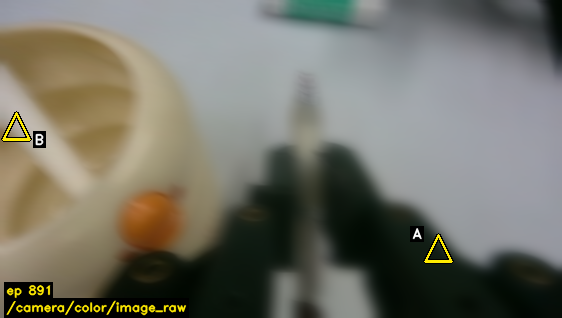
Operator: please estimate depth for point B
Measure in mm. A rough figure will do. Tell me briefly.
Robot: Roughly 99 millimetres.
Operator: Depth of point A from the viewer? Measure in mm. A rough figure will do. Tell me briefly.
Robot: 58 millimetres, roughly.
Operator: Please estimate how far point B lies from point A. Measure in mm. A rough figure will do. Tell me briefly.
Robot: Roughly 133 millimetres.
